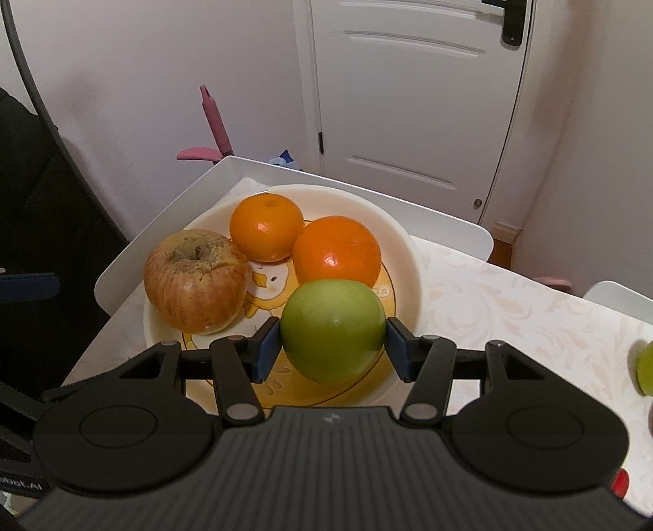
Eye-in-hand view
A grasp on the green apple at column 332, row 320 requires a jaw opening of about 4.4 cm.
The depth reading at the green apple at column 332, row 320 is 11.7 cm.
